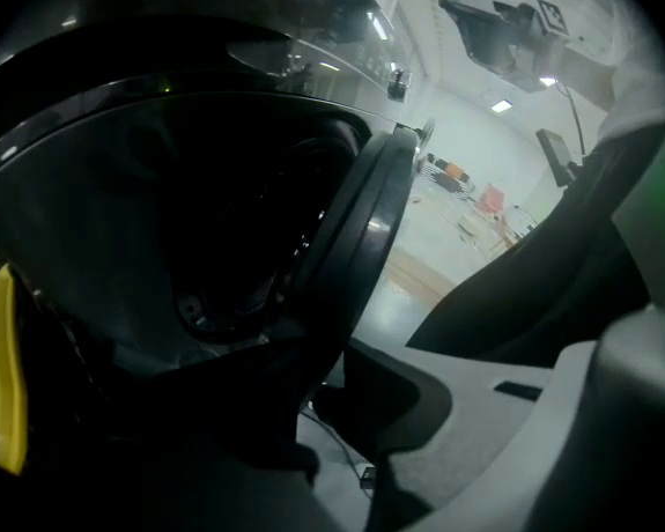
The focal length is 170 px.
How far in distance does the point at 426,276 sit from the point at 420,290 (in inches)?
8.99

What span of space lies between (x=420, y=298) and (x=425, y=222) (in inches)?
59.65

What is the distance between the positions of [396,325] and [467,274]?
1.538m

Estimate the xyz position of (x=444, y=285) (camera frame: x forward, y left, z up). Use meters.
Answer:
(1.547, -1.096, -0.196)

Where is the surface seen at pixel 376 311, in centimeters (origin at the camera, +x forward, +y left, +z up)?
(109.7, -28.3, -29.7)

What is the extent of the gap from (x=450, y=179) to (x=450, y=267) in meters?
4.477

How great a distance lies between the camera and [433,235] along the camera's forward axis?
2174 millimetres

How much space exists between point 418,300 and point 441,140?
5810 millimetres

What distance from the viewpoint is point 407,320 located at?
1.131 m

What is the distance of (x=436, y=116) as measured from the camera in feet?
12.263

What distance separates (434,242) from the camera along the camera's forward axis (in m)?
2.038

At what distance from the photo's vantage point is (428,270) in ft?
5.274

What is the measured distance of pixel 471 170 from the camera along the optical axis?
14.237 feet

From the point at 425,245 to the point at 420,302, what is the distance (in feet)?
2.936

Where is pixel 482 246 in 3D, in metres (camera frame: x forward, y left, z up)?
(2.645, -2.773, 0.315)

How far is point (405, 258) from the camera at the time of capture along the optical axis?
160.1 centimetres

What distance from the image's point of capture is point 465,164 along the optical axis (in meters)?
4.322

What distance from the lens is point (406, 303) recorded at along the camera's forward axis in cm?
123.4
